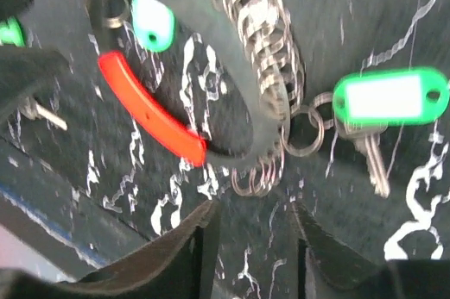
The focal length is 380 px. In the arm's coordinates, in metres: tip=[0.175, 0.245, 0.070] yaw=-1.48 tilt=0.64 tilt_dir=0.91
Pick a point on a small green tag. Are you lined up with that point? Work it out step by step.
Small green tag: at (395, 97)
Spot straight below the gripper: (306, 154)
Error right in the image ≈ 0.040 m
Error up in the image ≈ 0.036 m
Image right, in the arm's axes = (cos(yaw), sin(yaw)) = (cos(-1.48), sin(-1.48)) = (0.091, -0.996)
Image up, in the arm's axes = (-sin(yaw), cos(yaw)) = (0.996, 0.091)
Move = error right · image right + error up · image up = 0.040 · (0.091, -0.996) + 0.036 · (0.996, 0.091) = (0.039, -0.037) m
Goal = tip + move = (0.175, 0.245) + (0.039, -0.037) = (0.214, 0.208) m
Length of the move = √(0.039² + (-0.037)²) = 0.054 m
Lined up (within 0.02 m)? 0.054 ≥ 0.02, so no
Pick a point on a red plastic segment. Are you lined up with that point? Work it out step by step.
Red plastic segment: at (179, 139)
Spot straight below the gripper: (306, 154)
Error right in the image ≈ -0.073 m
Error up in the image ≈ 0.000 m
Image right, in the arm's axes = (cos(yaw), sin(yaw)) = (cos(-1.48), sin(-1.48)) = (0.091, -0.996)
Image up, in the arm's axes = (-sin(yaw), cos(yaw)) = (0.996, 0.091)
Move = error right · image right + error up · image up = -0.073 · (0.091, -0.996) + 0.000 · (0.996, 0.091) = (-0.007, 0.073) m
Goal = tip + move = (0.175, 0.245) + (-0.007, 0.073) = (0.168, 0.318) m
Length of the move = √((-0.007)² + 0.073²) = 0.073 m
Lined up (within 0.02 m)? 0.073 ≥ 0.02, so no
